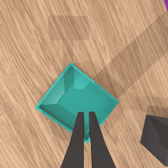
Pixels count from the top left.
the surface at (16,77) camera range: 15.4 cm
estimated 3D distance, the tray @ (76,100) to the surface at (128,151): 13.1 cm
the surface at (160,123) z-depth: 15.5 cm
